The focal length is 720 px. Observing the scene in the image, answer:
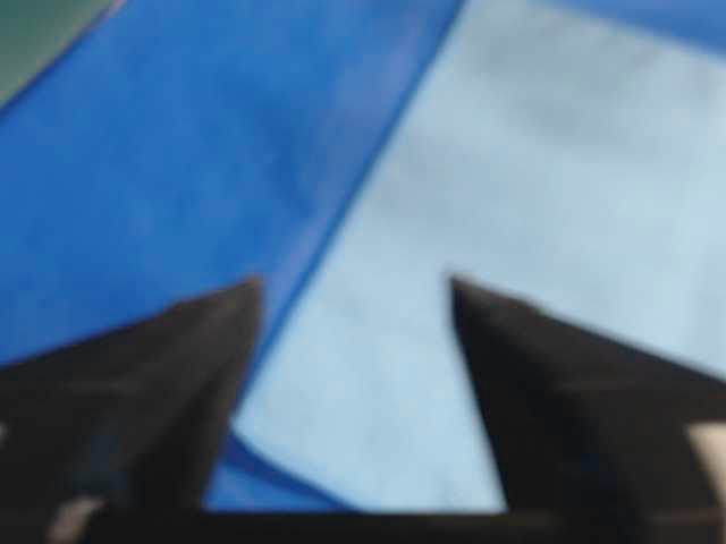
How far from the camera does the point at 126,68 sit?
1.185ft

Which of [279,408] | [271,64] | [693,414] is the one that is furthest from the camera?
[271,64]

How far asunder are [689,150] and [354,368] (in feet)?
0.63

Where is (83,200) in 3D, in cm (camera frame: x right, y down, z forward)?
(-11.7, -3.0, 31.6)

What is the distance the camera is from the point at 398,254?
31.1cm

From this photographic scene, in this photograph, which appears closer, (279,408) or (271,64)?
(279,408)

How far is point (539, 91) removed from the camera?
0.36 m

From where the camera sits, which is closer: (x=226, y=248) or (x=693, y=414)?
(x=693, y=414)

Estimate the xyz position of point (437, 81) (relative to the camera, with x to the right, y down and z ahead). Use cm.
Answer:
(4.4, -9.5, 36.6)

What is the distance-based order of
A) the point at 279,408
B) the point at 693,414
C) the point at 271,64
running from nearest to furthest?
the point at 693,414, the point at 279,408, the point at 271,64

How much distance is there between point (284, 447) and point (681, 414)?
0.655 feet

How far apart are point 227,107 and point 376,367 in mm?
153

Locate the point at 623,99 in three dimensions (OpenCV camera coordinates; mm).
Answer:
(137, -85, 361)

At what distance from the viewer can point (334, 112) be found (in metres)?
0.35

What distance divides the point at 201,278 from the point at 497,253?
12.6 centimetres

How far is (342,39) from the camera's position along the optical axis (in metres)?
0.38

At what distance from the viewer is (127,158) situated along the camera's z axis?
33.0 centimetres

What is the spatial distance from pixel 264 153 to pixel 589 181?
15.1cm

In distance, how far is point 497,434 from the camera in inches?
4.89

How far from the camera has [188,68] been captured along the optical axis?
0.36m

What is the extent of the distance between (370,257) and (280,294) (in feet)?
0.14

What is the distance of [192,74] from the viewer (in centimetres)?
36.2
